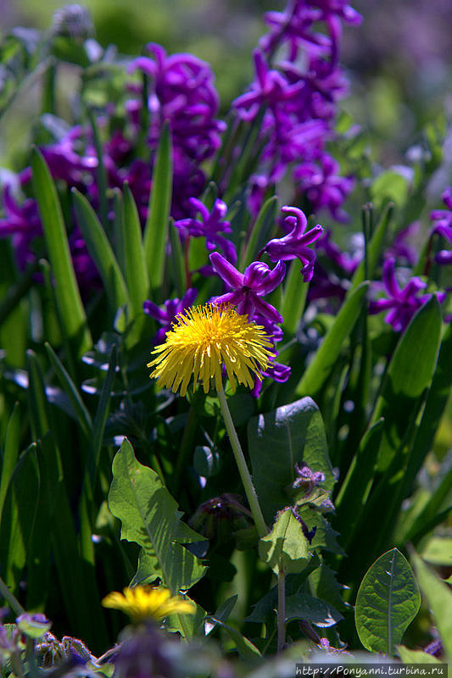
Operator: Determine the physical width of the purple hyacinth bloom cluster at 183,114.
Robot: 3.9 centimetres.
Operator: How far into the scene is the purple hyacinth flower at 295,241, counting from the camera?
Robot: 29.4 centimetres.
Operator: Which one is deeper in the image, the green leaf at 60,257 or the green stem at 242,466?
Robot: The green leaf.
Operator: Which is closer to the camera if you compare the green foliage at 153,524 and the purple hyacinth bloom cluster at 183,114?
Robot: The green foliage.
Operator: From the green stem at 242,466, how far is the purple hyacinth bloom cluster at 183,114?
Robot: 20.2 centimetres.
